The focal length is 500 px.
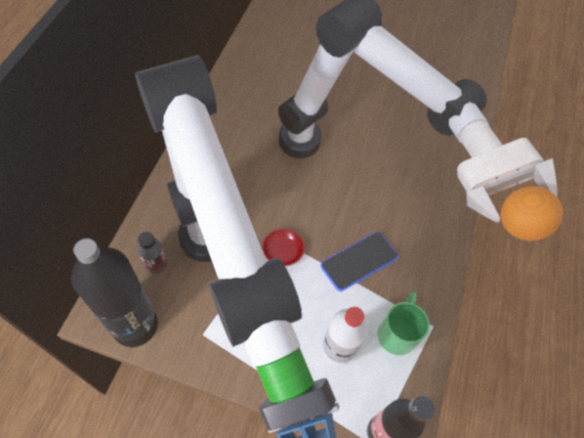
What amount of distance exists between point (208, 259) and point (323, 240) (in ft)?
0.795

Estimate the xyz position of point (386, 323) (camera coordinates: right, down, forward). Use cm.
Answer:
(16.6, 18.4, 88.1)

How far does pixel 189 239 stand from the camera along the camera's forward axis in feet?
3.237

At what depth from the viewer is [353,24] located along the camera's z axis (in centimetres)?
80.0

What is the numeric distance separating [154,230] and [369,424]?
0.566m

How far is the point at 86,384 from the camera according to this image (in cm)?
146.6

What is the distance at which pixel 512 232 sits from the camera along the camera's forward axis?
0.785m

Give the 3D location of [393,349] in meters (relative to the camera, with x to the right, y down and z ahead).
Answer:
(0.184, 0.238, 0.908)

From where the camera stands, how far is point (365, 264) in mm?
1011

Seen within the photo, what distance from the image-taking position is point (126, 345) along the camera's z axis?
893 mm

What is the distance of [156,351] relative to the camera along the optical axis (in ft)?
2.952

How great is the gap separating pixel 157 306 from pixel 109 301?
236 millimetres

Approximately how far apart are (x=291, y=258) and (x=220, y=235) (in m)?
0.420

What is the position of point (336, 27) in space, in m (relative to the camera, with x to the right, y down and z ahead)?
(0.069, -0.300, 0.806)

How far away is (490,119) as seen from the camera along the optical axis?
1.247 meters

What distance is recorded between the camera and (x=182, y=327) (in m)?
0.927

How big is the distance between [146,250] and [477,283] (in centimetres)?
123.0
